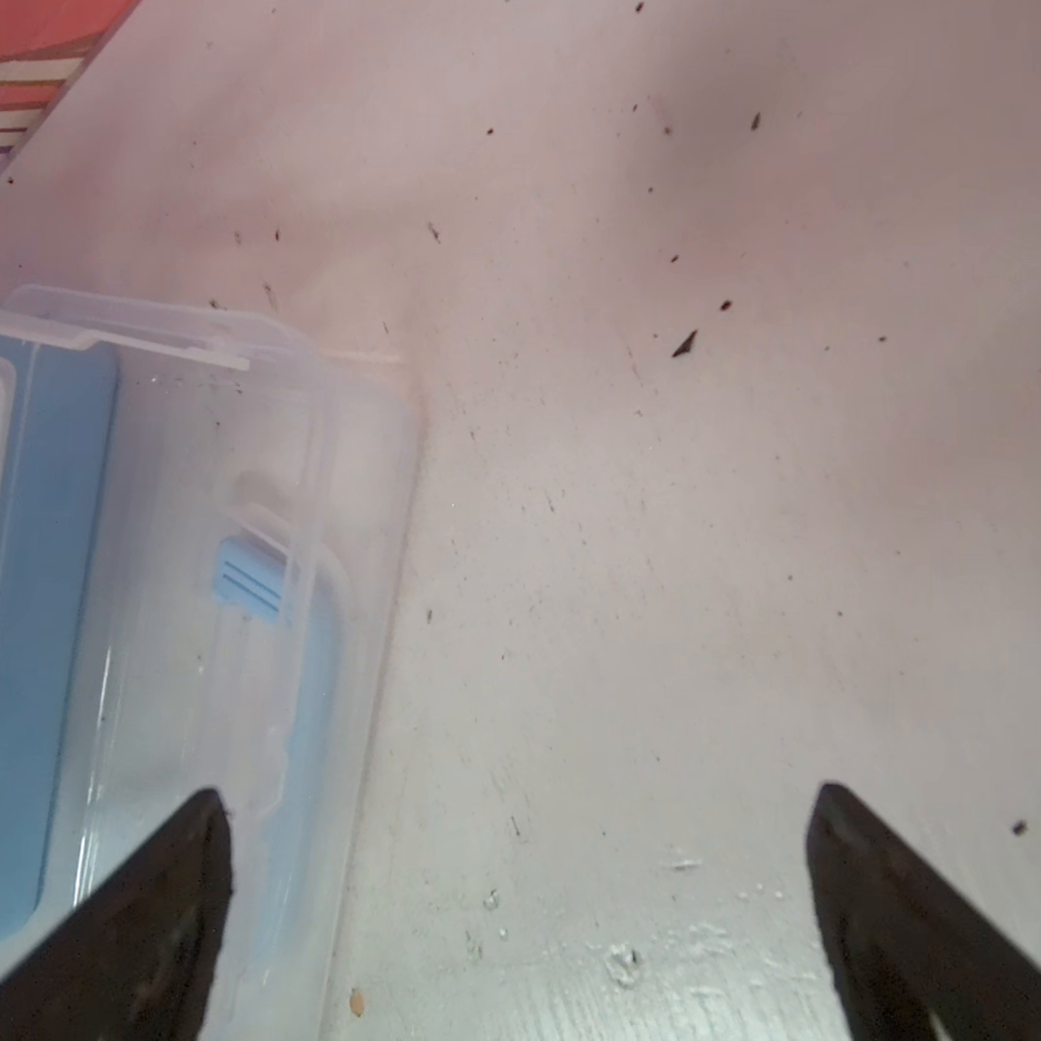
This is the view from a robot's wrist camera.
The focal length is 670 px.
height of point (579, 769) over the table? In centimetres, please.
approximately 0.0 cm

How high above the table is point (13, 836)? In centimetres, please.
approximately 1.8 cm

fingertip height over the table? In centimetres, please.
approximately 8.3 cm

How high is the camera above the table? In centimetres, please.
approximately 16.8 cm

